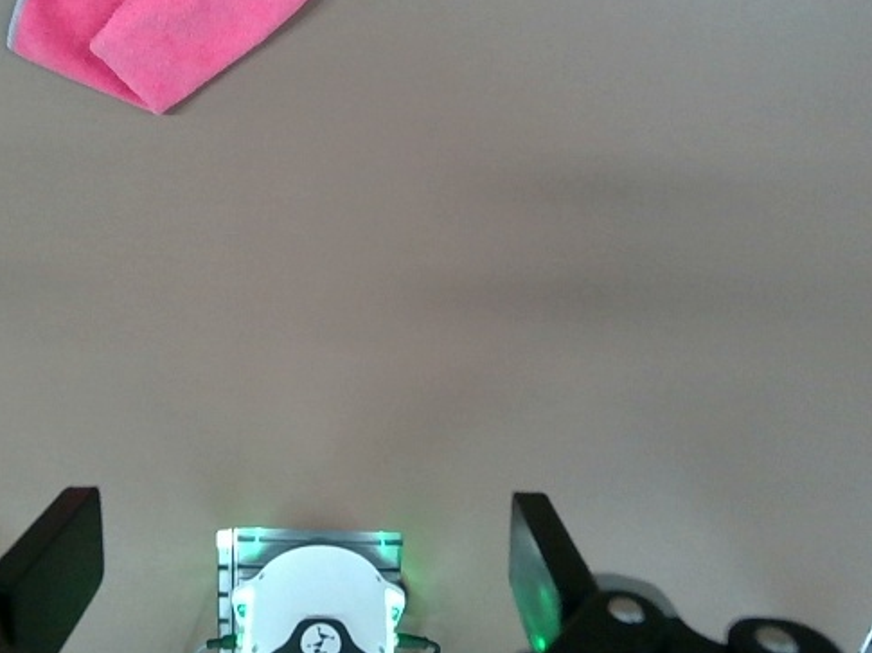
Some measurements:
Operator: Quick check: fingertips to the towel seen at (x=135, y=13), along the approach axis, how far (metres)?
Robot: Roughly 0.353m.
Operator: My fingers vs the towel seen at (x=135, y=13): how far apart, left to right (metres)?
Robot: About 0.144m to the left.
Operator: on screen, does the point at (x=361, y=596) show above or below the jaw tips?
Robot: The point at (x=361, y=596) appears below the jaw tips in the image.
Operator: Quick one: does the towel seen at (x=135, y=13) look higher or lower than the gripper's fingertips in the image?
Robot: In the image, the towel seen at (x=135, y=13) appears higher than the gripper's fingertips.
